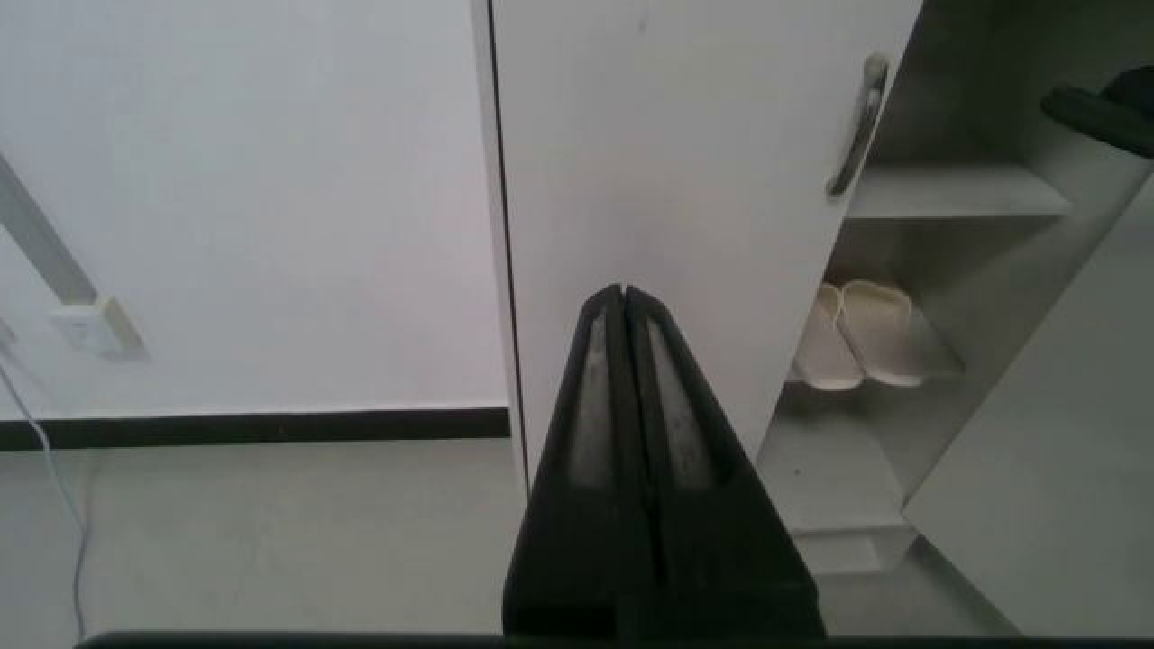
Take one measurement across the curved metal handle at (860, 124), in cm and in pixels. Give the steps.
Real size: about 9.3 cm
Edges: (838, 195), (882, 54)
Size in pixels = sqrt((882 - 838)^2 + (195 - 54)^2) = 148 px
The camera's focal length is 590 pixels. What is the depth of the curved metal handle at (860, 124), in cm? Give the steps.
Depth = focal length * real size / size in pixels = 590 * 9.3 / 148 = 37.1 cm
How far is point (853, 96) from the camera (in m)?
0.375
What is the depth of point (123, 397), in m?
0.936
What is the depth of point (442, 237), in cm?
75.9
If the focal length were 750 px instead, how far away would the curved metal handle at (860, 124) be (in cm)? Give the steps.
Depth = focal length * real size / size in pixels = 750 * 9.3 / 148 = 47.1 cm
